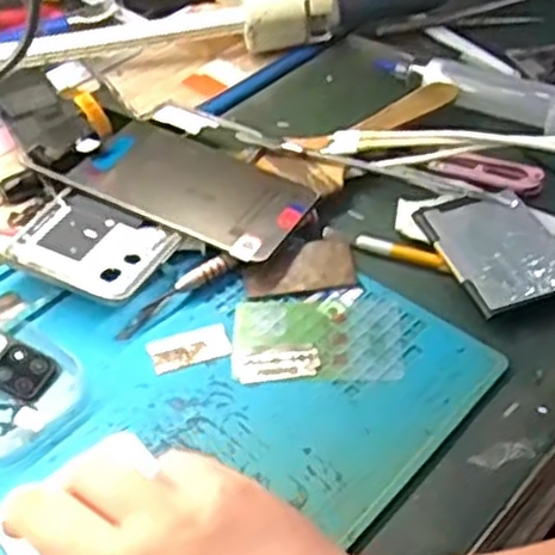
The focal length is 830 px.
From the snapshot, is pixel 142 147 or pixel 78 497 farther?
pixel 142 147

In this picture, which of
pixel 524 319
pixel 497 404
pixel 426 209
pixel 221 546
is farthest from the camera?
pixel 426 209

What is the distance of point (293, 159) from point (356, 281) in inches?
3.83

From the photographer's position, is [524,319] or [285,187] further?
[285,187]

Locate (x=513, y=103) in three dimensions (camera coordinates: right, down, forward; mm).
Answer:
(154, -111, 548)

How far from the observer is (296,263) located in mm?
463

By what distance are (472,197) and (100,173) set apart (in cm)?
21.2

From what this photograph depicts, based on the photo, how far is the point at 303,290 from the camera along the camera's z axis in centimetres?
45.1

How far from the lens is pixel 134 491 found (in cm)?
26.1

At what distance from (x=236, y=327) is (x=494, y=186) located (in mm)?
186

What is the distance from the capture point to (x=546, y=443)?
376 millimetres

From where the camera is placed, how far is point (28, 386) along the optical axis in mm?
406

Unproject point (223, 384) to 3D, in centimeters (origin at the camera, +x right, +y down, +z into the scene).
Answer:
(-2.6, 5.3, 40.8)

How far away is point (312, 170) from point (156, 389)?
0.174 m

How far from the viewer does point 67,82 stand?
58.4cm

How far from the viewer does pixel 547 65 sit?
1.914 feet

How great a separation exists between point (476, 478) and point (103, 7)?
1.461 ft

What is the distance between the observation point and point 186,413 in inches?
15.63

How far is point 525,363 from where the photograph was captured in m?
0.412

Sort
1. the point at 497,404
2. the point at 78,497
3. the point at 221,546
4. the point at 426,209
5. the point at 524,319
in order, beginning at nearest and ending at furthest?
the point at 221,546 < the point at 78,497 < the point at 497,404 < the point at 524,319 < the point at 426,209

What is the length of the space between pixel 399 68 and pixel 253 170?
0.489ft

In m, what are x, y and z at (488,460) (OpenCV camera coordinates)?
(0.097, 0.084, 0.370)

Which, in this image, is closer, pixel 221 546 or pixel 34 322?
pixel 221 546
